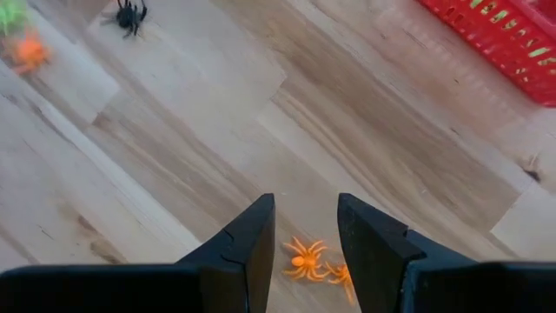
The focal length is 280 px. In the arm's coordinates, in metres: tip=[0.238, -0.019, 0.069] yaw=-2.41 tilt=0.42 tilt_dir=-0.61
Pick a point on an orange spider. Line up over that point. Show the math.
Orange spider: at (306, 260)
Going straight down, the gripper lands at: (312, 191)
Offset right in the image: about -0.005 m
Offset up in the image: about -0.046 m
Image right, in the arm's axes = (cos(yaw), sin(yaw)) = (cos(-2.41), sin(-2.41)) = (-0.744, -0.668)
Image up, in the arm's axes = (-sin(yaw), cos(yaw)) = (0.668, -0.744)
Move = offset right * image right + offset up * image up = -0.005 * (-0.744, -0.668) + (-0.046) * (0.668, -0.744) = (-0.027, 0.038) m
Goal = tip + move = (0.238, -0.019) + (-0.027, 0.038) = (0.211, 0.019) m
Distance to move = sqrt((-0.027)^2 + 0.038^2) = 0.047 m
Lined up before the move (within 0.02 m)? 0.047 >= 0.02, so no
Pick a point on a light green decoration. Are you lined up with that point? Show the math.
Light green decoration: at (9, 23)
Going straight down, the gripper lands at: (312, 191)
Offset right in the image: about -0.223 m
Offset up in the image: about 0.123 m
Image right, in the arm's axes = (cos(yaw), sin(yaw)) = (cos(-2.41), sin(-2.41)) = (-0.744, -0.668)
Image up, in the arm's axes = (-sin(yaw), cos(yaw)) = (0.668, -0.744)
Move = offset right * image right + offset up * image up = -0.223 * (-0.744, -0.668) + 0.123 * (0.668, -0.744) = (0.248, 0.057) m
Goal = tip + move = (0.238, -0.019) + (0.248, 0.057) = (0.486, 0.038) m
Distance to move = sqrt(0.248^2 + 0.057^2) = 0.254 m
Lined up (within 0.02 m)? 0.254 >= 0.02, so no
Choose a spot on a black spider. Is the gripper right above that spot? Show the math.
Black spider: at (128, 18)
Going straight down, the gripper lands at: (312, 191)
Offset right in the image: about -0.133 m
Offset up in the image: about 0.124 m
Image right, in the arm's axes = (cos(yaw), sin(yaw)) = (cos(-2.41), sin(-2.41)) = (-0.744, -0.668)
Image up, in the arm's axes = (-sin(yaw), cos(yaw)) = (0.668, -0.744)
Move = offset right * image right + offset up * image up = -0.133 * (-0.744, -0.668) + 0.124 * (0.668, -0.744) = (0.182, -0.003) m
Goal = tip + move = (0.238, -0.019) + (0.182, -0.003) = (0.420, -0.022) m
Distance to move = sqrt(0.182^2 + (-0.003)^2) = 0.182 m
Lined up (within 0.02 m)? 0.182 >= 0.02, so no
